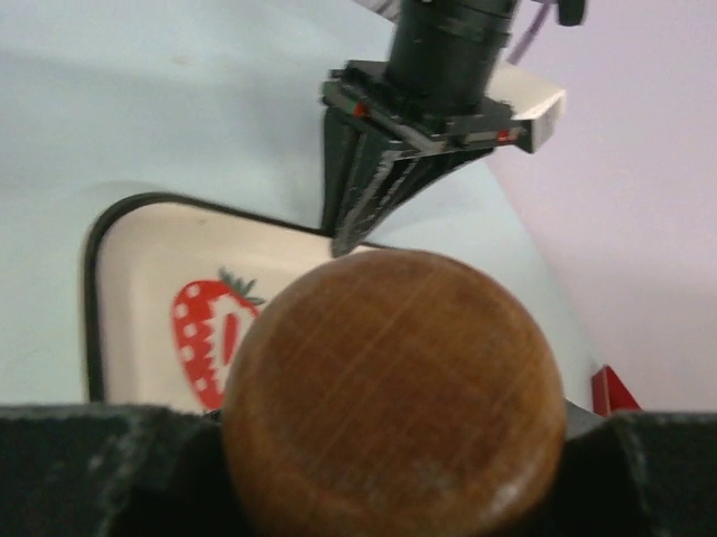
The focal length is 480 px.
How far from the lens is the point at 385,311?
0.07 m

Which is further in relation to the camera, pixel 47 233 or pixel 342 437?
pixel 47 233

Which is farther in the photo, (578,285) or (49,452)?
(578,285)

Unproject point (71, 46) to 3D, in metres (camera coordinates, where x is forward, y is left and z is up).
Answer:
(0.248, 0.140, 0.109)

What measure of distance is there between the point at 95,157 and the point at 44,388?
0.11 meters

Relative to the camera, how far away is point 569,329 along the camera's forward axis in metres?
0.59

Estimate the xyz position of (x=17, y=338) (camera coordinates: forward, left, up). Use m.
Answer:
(0.170, 0.113, -0.023)

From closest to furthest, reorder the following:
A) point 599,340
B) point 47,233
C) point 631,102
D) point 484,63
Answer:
point 47,233, point 484,63, point 631,102, point 599,340

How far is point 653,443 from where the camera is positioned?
37 millimetres

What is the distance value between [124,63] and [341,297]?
0.26 meters

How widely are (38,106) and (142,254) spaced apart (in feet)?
0.26

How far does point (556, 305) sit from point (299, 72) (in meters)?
0.41

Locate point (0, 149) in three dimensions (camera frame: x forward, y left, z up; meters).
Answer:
(0.199, 0.137, 0.046)

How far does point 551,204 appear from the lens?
632 millimetres

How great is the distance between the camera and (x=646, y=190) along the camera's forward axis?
56.4 cm

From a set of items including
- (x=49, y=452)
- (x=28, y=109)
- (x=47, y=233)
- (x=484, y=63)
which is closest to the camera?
(x=49, y=452)

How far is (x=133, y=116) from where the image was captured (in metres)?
0.25

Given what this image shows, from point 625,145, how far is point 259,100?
0.46 metres

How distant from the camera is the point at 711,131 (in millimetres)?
515

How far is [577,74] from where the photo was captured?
23.06 inches

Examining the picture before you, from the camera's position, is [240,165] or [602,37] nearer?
[240,165]

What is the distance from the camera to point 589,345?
0.62 m

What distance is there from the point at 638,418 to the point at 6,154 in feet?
0.76
